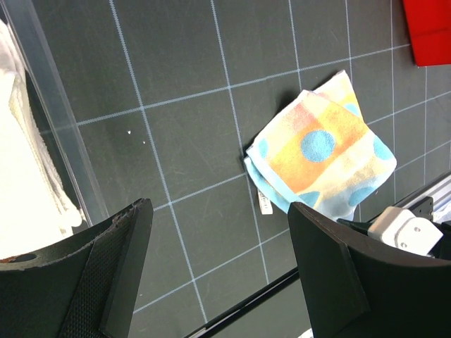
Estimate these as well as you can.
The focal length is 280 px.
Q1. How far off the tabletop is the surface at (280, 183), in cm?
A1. 1.8 centimeters.

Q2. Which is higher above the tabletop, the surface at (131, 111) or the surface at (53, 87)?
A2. The surface at (53, 87).

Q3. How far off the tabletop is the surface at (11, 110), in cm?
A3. 8.0 centimeters.

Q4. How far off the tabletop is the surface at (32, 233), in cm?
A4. 8.3 centimeters.

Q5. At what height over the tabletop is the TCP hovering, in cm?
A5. 16.7 centimeters.

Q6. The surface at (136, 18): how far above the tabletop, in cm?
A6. 0.0 centimeters.

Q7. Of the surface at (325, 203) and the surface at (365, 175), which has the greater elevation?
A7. The surface at (365, 175).

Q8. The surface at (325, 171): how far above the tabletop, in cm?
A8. 3.9 centimeters.

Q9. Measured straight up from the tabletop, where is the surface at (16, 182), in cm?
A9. 8.2 centimeters.

